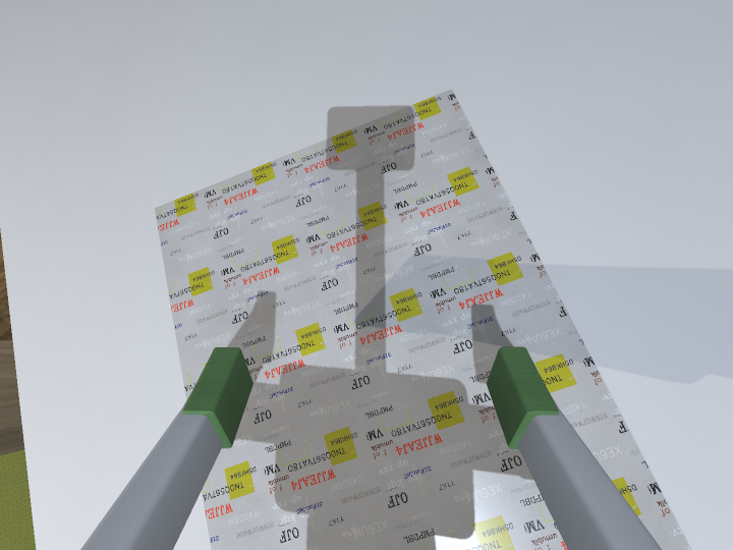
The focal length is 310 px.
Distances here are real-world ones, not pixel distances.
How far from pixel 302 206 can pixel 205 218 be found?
6.6cm

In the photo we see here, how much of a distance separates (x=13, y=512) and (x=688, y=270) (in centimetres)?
137.6

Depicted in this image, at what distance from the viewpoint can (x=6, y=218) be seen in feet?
0.750

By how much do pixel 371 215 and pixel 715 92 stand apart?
0.202 metres

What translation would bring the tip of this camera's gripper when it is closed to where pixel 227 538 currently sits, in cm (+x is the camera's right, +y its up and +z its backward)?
(-7.1, -9.3, -2.4)

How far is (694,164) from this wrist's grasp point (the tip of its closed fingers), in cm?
20.2

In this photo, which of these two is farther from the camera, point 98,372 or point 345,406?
point 98,372

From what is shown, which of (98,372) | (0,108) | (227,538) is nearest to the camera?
(227,538)

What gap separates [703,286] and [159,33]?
0.397 metres

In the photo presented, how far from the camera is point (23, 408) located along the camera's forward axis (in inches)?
7.53

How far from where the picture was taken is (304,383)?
6.70 inches

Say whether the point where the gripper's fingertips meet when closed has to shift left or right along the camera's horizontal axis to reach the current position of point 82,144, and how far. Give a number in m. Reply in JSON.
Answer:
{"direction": "left", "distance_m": 0.213}

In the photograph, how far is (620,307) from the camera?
0.513 ft

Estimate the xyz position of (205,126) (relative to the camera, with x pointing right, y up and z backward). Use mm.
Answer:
(-114, 104, -221)

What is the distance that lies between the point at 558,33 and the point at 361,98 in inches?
5.08

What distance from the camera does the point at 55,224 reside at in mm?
221

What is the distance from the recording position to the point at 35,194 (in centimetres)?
23.0

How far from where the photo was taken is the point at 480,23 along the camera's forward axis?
20.7 centimetres

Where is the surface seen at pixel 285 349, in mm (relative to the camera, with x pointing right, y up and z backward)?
(-45, -42, -176)

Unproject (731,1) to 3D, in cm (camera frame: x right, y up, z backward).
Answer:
(21.6, 16.1, -18.5)

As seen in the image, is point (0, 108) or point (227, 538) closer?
point (227, 538)

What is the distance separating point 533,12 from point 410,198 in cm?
15.0

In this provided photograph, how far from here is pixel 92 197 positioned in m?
0.221

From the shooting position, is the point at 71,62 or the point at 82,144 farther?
the point at 71,62

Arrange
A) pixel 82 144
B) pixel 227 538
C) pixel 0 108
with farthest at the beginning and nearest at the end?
1. pixel 0 108
2. pixel 82 144
3. pixel 227 538

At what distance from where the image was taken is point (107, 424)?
181mm

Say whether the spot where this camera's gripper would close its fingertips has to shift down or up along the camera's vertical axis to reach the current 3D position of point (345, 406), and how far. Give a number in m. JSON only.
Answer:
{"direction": "down", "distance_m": 0.030}
